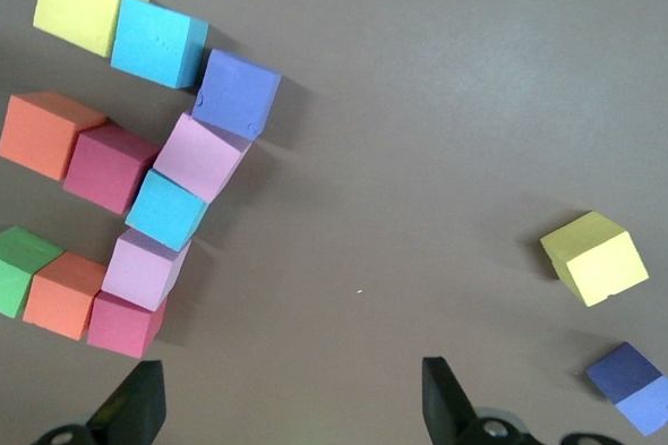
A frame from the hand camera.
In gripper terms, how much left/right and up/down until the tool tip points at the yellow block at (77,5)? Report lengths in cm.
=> Left: 19.1 cm, up: 20.1 cm.
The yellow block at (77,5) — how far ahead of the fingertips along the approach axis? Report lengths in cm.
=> 22.4 cm.
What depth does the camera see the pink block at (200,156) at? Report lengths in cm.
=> 39.6 cm.
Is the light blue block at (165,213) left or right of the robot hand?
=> Left.
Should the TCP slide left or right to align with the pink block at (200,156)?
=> Left.
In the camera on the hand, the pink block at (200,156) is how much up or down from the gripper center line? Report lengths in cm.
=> Up: 7.5 cm.
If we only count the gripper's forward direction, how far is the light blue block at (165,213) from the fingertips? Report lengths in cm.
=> 25.6 cm.
